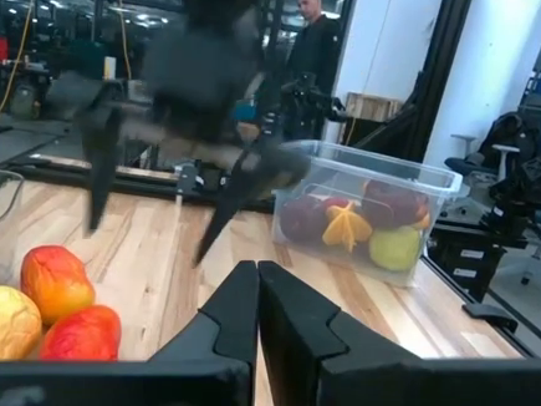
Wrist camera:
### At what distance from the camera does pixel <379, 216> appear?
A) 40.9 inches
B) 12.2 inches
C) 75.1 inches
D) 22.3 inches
D

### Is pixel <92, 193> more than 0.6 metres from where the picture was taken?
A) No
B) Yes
A

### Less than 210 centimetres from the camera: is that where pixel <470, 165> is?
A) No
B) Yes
A

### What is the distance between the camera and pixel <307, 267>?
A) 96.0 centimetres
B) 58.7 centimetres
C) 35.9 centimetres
B

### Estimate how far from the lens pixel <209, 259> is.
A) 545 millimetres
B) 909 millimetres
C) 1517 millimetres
A

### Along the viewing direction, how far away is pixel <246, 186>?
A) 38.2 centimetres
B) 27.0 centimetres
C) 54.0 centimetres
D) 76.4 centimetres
B

